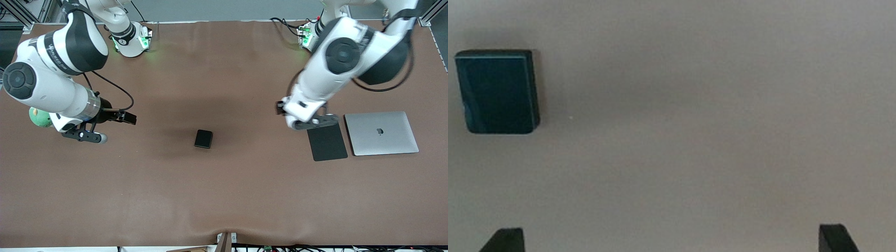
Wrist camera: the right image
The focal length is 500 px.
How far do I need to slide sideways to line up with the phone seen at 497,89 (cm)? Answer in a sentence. Lining my fingers up with the phone seen at 497,89 takes a sideways move of 18.8 cm left.
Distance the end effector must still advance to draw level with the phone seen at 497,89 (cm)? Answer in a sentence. The approach-axis offset between the TCP and the phone seen at 497,89 is 32.2 cm.
